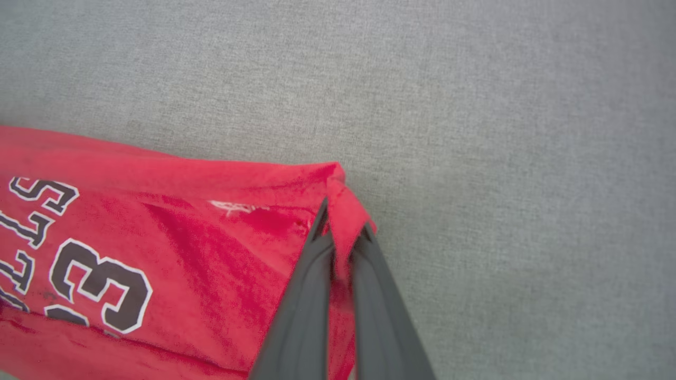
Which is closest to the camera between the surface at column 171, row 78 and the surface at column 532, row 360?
The surface at column 532, row 360
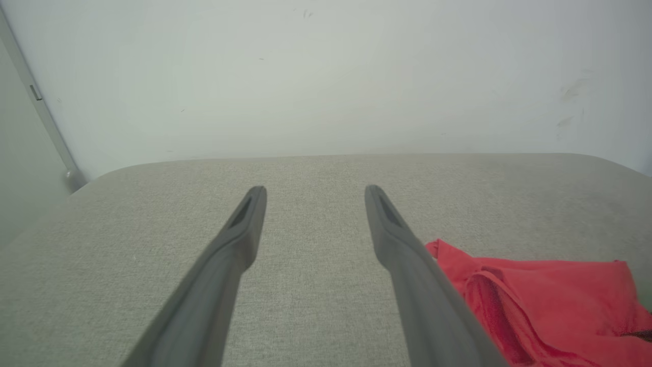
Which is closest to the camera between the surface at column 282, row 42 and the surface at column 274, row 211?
The surface at column 274, row 211
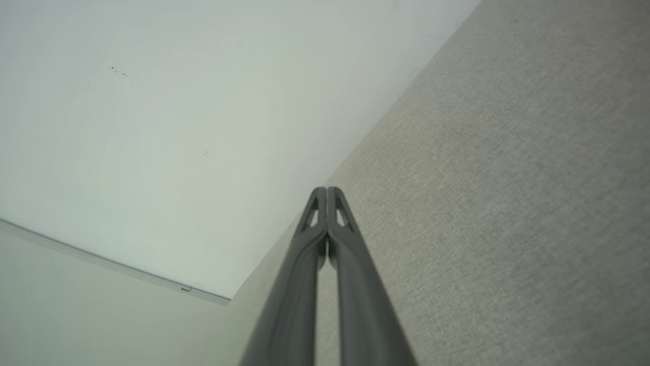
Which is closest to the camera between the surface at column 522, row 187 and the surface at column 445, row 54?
The surface at column 522, row 187
